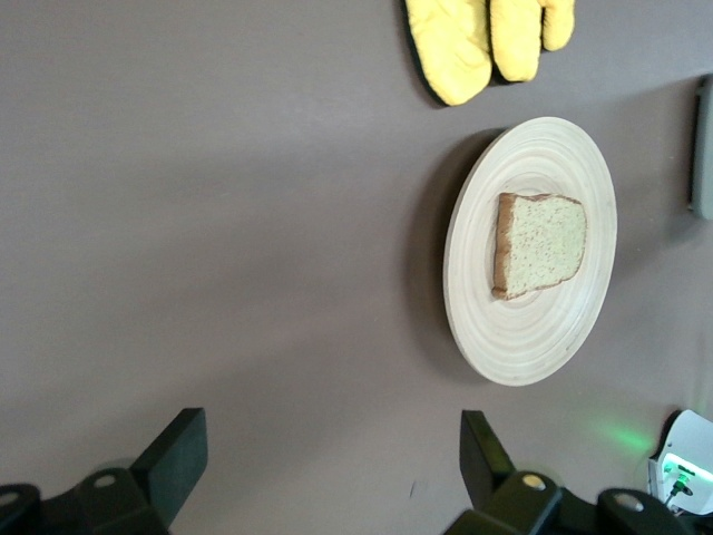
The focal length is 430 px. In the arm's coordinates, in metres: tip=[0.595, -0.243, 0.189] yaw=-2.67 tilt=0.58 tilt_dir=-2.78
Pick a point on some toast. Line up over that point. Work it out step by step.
Toast: pixel (540, 243)
Spot straight below the gripper: (206, 326)
Offset right in the picture ≈ 0.363 m
Offset up in the picture ≈ 0.040 m
Picture right, in the arm's axes = (cos(yaw), sin(yaw)) = (cos(-2.67), sin(-2.67)) = (-0.891, -0.454)
Picture up, in the arm's axes = (-sin(yaw), cos(yaw)) = (0.454, -0.891)
Move = offset right × picture right + offset up × picture up = 0.363 × (-0.891, -0.454) + 0.040 × (0.454, -0.891) = (-0.305, -0.200) m
Target = tip + move = (0.595, -0.243) + (-0.305, -0.200) = (0.290, -0.443) m
Distance to move = √((-0.305)² + (-0.200)²) = 0.365 m
Lined up before the move (within 0.02 m)? 0.365 ≥ 0.02, so no
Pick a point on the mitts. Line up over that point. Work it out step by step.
Mitts: pixel (478, 39)
Spot straight below the gripper: (206, 326)
Offset right in the picture ≈ 0.265 m
Offset up in the picture ≈ 0.243 m
Picture right, in the arm's axes = (cos(yaw), sin(yaw)) = (cos(-2.67), sin(-2.67)) = (-0.891, -0.454)
Picture up, in the arm's axes = (-sin(yaw), cos(yaw)) = (0.454, -0.891)
Move = offset right × picture right + offset up × picture up = 0.265 × (-0.891, -0.454) + 0.243 × (0.454, -0.891) = (-0.126, -0.337) m
Target = tip + move = (0.595, -0.243) + (-0.126, -0.337) = (0.469, -0.580) m
Distance to move = √((-0.126)² + (-0.337)²) = 0.360 m
Lined up before the move (within 0.02 m)? 0.360 ≥ 0.02, so no
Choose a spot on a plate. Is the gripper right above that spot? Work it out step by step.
Plate: pixel (490, 324)
Spot straight below the gripper: (206, 326)
Offset right in the picture ≈ 0.299 m
Offset up in the picture ≈ -0.046 m
Picture right, in the arm's axes = (cos(yaw), sin(yaw)) = (cos(-2.67), sin(-2.67)) = (-0.891, -0.454)
Picture up, in the arm's axes = (-sin(yaw), cos(yaw)) = (0.454, -0.891)
Move = offset right × picture right + offset up × picture up = 0.299 × (-0.891, -0.454) + (-0.046) × (0.454, -0.891) = (-0.287, -0.095) m
Target = tip + move = (0.595, -0.243) + (-0.287, -0.095) = (0.308, -0.338) m
Distance to move = √((-0.287)² + (-0.095)²) = 0.302 m
Lined up (within 0.02 m)? 0.302 ≥ 0.02, so no
